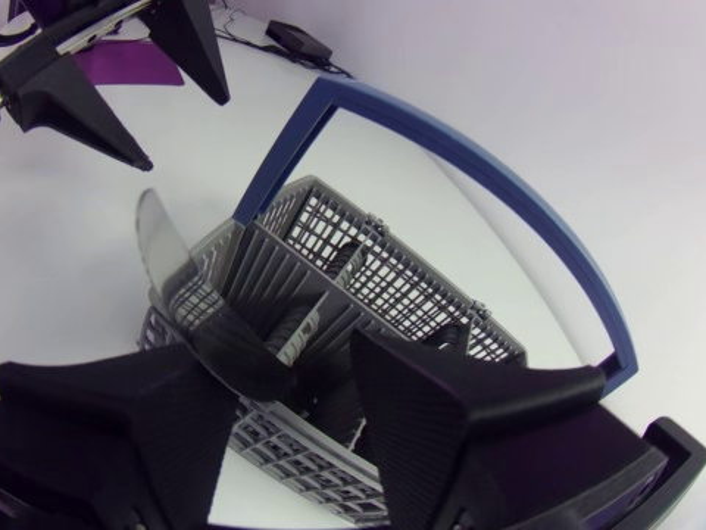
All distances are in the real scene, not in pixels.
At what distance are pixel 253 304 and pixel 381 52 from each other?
875 millimetres

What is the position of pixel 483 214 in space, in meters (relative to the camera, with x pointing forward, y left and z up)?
(0.714, -0.298, 0.110)

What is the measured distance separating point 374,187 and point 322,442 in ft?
1.448

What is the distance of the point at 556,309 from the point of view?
618 mm

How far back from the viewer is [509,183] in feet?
0.355

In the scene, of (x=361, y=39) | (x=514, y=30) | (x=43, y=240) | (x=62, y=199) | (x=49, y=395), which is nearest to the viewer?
(x=49, y=395)

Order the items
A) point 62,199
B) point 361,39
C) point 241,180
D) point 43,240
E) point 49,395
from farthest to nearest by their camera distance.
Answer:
1. point 361,39
2. point 241,180
3. point 62,199
4. point 43,240
5. point 49,395

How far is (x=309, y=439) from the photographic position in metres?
0.133

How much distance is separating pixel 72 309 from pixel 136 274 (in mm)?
64

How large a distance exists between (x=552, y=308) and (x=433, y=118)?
666mm

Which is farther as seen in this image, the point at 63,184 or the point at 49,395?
the point at 63,184

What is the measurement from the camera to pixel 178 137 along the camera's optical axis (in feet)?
1.193

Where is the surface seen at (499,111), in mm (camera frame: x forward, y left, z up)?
(630, -332, 327)

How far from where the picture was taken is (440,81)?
2.337 feet

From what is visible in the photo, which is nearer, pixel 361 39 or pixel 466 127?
pixel 466 127

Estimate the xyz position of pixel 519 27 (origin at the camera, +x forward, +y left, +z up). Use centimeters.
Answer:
(52.8, -39.1, 50.2)

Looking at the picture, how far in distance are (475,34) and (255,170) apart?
62.7cm

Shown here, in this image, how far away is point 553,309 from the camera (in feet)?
2.044

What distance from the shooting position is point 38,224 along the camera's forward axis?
0.649ft

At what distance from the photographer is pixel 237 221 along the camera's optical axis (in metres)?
0.168

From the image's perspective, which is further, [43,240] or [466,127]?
[466,127]

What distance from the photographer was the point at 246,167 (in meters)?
0.395

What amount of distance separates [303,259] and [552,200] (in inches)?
24.20
